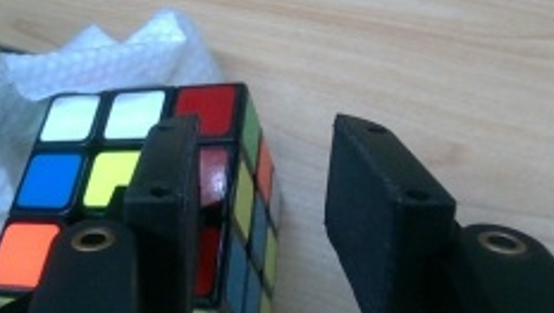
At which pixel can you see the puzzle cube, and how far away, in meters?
(103,173), 0.104 meters

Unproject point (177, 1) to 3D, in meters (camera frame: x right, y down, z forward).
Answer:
(-0.046, -0.072, 0.235)

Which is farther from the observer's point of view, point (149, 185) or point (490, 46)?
point (490, 46)

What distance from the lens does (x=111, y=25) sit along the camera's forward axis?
0.767ft

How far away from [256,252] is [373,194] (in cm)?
5.4

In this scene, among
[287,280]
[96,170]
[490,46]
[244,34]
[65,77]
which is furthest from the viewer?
[244,34]

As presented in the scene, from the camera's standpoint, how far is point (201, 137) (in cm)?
10.8

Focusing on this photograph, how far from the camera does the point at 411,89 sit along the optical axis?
0.19m

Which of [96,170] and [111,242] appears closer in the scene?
[111,242]

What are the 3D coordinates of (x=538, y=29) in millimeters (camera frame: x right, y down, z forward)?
(91, -45, 192)

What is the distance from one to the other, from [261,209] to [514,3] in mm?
134

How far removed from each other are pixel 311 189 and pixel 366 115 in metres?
0.03

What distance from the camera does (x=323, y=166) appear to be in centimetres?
17.7

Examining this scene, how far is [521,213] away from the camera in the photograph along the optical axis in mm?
159

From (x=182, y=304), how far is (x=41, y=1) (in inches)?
9.23

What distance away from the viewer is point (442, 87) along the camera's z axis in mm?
186

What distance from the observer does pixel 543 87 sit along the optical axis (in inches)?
7.08

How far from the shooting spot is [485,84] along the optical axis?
0.18m
